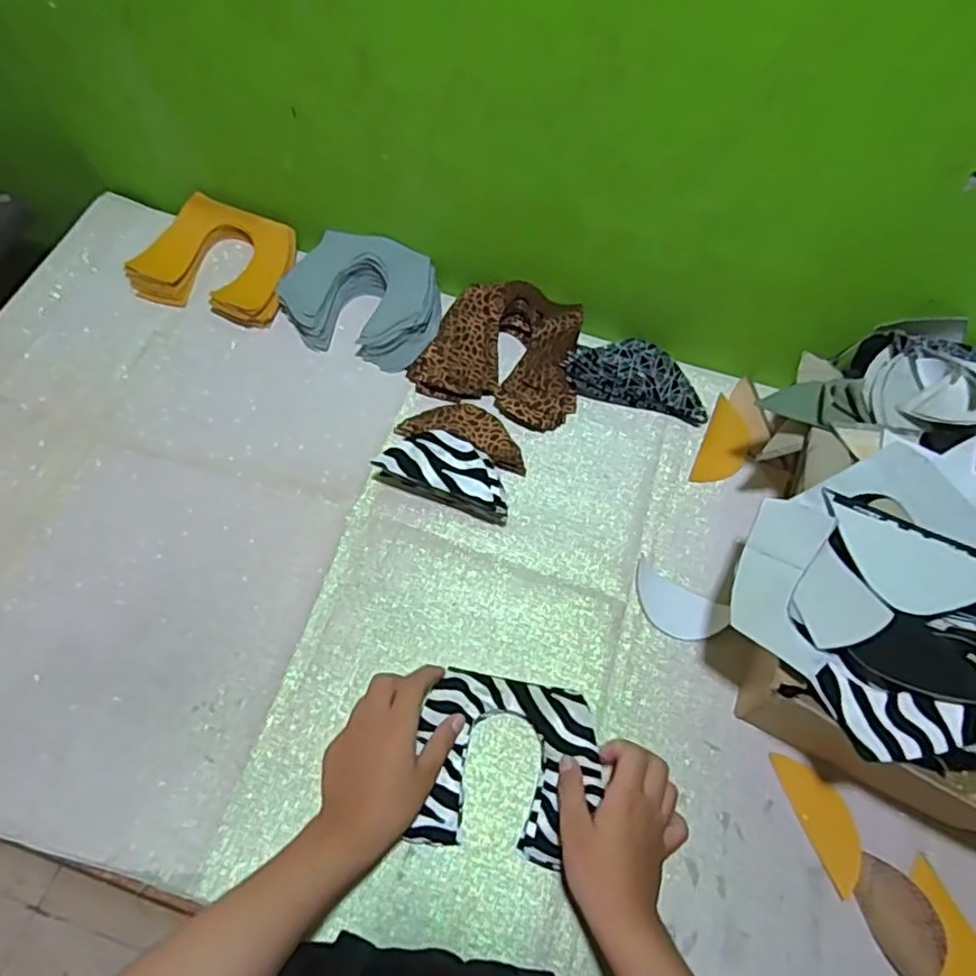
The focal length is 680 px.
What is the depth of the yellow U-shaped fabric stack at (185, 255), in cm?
73.2
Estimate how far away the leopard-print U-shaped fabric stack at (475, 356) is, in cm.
69.1
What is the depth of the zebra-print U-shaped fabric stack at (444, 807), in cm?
51.9
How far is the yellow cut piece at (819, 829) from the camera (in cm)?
53.5
